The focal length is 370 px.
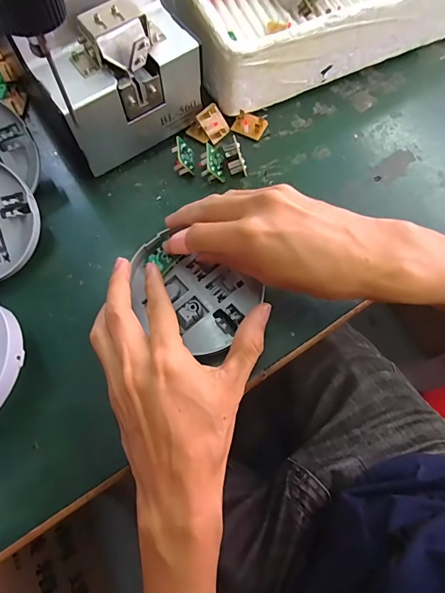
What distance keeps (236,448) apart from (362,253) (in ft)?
2.88

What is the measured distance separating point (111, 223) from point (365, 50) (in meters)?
0.29

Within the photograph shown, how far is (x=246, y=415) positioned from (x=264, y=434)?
0.07 metres

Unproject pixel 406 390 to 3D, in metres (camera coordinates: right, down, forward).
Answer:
(0.241, 0.124, 0.492)

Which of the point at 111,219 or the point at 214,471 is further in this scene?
the point at 111,219

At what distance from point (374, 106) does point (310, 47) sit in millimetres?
93

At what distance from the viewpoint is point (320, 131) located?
364 mm

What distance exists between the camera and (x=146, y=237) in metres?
0.33

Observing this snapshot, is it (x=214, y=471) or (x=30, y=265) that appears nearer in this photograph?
(x=214, y=471)

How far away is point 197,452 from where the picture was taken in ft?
0.74

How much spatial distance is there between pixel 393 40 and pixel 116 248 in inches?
13.10

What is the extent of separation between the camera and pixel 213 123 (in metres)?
0.35

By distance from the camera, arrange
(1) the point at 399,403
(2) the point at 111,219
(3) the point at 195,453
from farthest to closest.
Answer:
(1) the point at 399,403, (2) the point at 111,219, (3) the point at 195,453

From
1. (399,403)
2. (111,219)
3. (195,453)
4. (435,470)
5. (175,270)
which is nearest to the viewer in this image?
(195,453)

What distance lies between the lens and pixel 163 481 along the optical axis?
0.22 m

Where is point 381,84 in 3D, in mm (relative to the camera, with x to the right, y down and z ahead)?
(162, -216, 382)

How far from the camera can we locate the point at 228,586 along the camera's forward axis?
1.318 ft

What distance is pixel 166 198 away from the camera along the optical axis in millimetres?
338

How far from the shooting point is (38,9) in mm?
170

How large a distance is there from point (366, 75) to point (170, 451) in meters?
0.40

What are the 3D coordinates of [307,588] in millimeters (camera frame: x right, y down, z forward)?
(81, 279, 358)

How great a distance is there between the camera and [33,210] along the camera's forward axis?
0.30 m

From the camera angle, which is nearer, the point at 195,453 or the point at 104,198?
the point at 195,453
